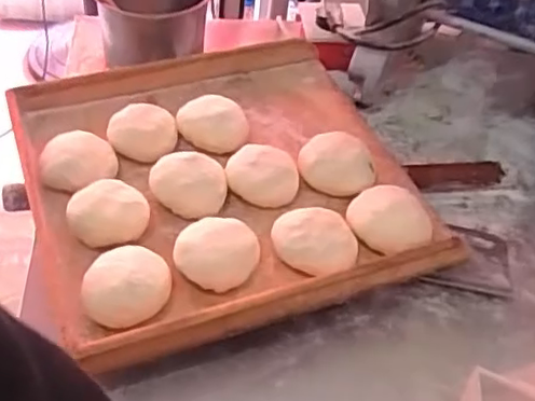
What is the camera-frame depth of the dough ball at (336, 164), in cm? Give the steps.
Opposite edges: (297, 164), (373, 165)
Actual span parallel to the image plane ≈ 8.1 cm
Span in the image = sqrt((373 - 297)^2 + (165 - 164)^2) = 76 px
Focal length ≈ 660 px
Depth = focal length * actual span / span in the image = 660 * 8.1 / 76 = 70.3 cm
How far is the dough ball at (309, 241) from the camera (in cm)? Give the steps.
Opposite edges: (272, 241), (357, 241)
Actual span parallel to the image plane ≈ 8.2 cm
Span in the image = 357 - 272 = 85 px
Depth = focal length * actual span / span in the image = 660 * 8.2 / 85 = 63.7 cm
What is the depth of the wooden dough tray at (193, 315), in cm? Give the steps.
Opposite edges: (33, 327), (463, 240)
Actual span parallel to the image plane ≈ 46.6 cm
Span in the image = sqrt((463 - 33)^2 + (327 - 240)^2) = 439 px
Depth = focal length * actual span / span in the image = 660 * 46.6 / 439 = 70.1 cm
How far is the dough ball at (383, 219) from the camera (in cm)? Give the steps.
Opposite edges: (345, 218), (430, 218)
Actual span parallel to the image plane ≈ 8.2 cm
Span in the image = 430 - 345 = 85 px
Depth = focal length * actual span / span in the image = 660 * 8.2 / 85 = 63.7 cm
